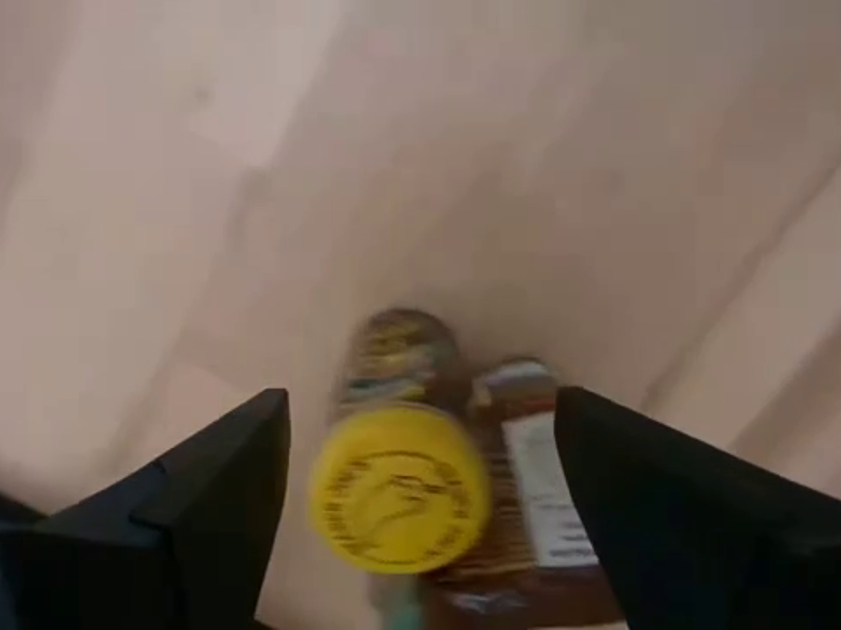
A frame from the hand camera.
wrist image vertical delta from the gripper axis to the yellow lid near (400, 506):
3.9cm down
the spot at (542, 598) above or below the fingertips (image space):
below
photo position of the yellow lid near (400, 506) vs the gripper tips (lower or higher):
lower
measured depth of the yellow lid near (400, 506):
14.5cm
